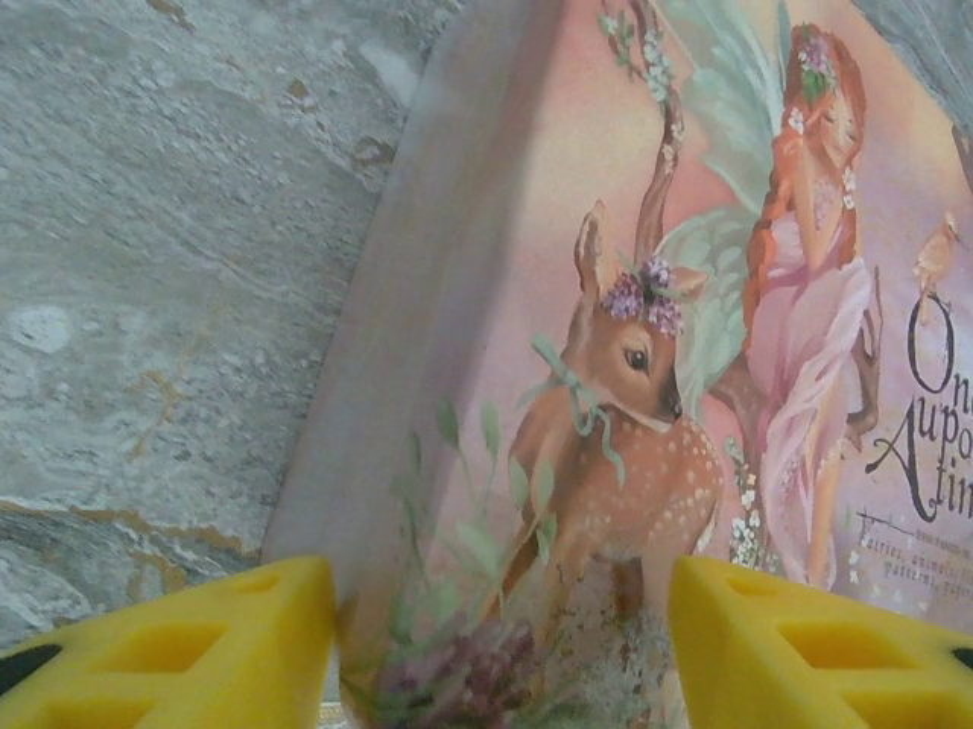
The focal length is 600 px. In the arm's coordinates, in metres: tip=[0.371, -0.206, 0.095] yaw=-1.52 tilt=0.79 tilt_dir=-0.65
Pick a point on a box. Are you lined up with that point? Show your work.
Box: pixel (639, 350)
Going straight down, the gripper lands at: (502, 589)
Error right in the picture ~ 0.021 m
Error up in the picture ~ 0.039 m
Picture right, in the arm's axes = (cos(yaw), sin(yaw)) = (cos(-1.52), sin(-1.52)) = (0.051, -0.999)
Picture up, in the arm's axes = (-sin(yaw), cos(yaw)) = (0.999, 0.051)
Move = error right * picture right + error up * picture up = 0.021 * (0.051, -0.999) + 0.039 * (0.999, 0.051) = (0.040, -0.019) m
New position = tip + move = (0.371, -0.206) + (0.040, -0.019) = (0.411, -0.225) m
Distance to move = sqrt(0.040**2 + (-0.019)**2) = 0.044 m
Lined up (within 0.02 m)? 0.044 >= 0.02, so no
